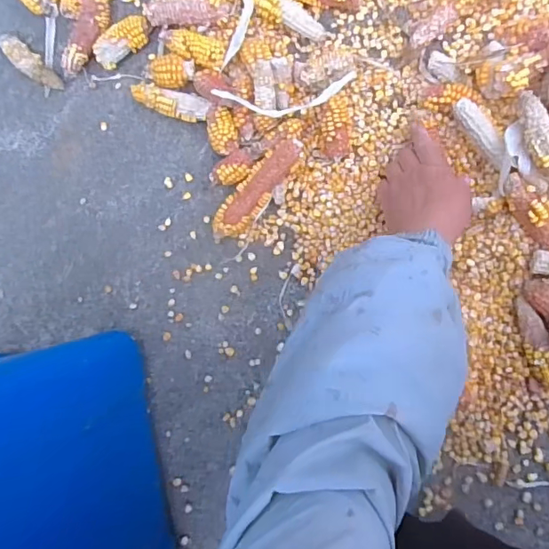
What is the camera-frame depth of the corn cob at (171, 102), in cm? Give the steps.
Edge pixels: (130, 90), (210, 110)
Physical size across the line of sight ≈ 9.8 cm
Apparent size = √((210 − 130)² + (110 − 90)²) = 82 px
Focal length ≈ 500 px
Depth = focal length × physical size / apparent size = 500 × 9.8 / 82 = 59.8 cm
